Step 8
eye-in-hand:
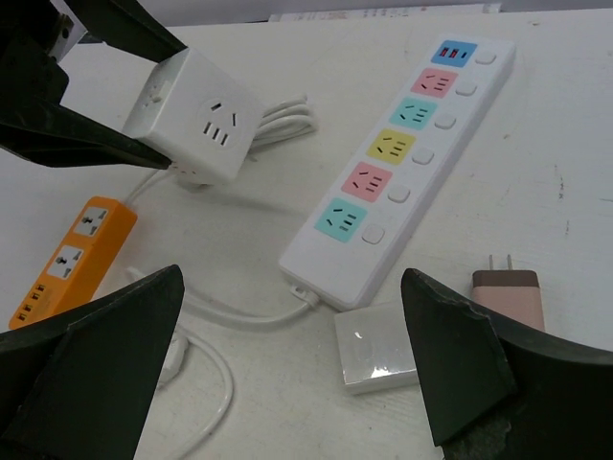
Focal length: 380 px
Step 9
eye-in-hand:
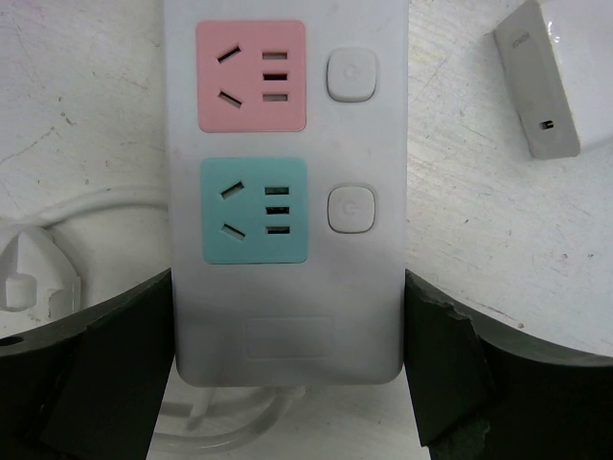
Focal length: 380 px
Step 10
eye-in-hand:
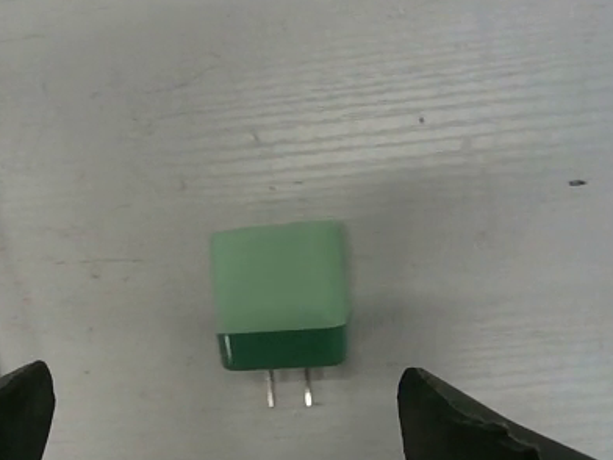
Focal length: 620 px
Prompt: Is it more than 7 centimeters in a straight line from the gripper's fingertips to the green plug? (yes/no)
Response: No

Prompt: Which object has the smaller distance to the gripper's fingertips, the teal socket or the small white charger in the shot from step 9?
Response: The teal socket

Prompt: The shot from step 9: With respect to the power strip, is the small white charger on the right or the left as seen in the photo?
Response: Right

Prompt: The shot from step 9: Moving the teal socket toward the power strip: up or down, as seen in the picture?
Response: Up

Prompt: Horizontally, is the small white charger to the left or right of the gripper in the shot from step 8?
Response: Right

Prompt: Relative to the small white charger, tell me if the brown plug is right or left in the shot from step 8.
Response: Right

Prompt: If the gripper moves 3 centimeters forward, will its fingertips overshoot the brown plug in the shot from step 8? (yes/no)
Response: No

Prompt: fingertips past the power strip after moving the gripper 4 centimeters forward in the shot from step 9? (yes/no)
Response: Yes

